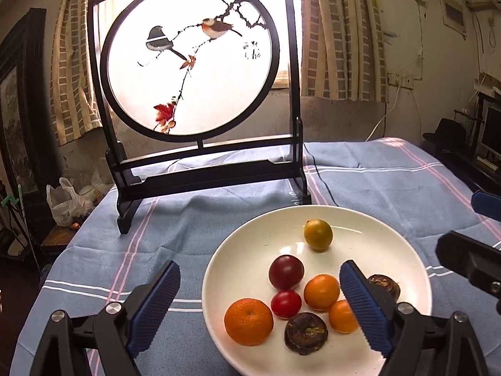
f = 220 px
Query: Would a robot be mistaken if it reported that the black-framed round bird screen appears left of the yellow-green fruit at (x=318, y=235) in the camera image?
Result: no
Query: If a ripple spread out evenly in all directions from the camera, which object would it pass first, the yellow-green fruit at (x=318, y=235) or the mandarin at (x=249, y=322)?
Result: the mandarin
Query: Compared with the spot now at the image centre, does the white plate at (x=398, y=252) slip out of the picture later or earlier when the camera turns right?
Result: later
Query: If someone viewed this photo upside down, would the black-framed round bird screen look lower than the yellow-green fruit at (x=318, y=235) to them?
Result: yes
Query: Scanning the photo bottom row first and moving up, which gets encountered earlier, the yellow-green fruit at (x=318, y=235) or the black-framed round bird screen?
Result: the yellow-green fruit
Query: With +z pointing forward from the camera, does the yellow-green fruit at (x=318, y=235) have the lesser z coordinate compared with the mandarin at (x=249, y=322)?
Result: no
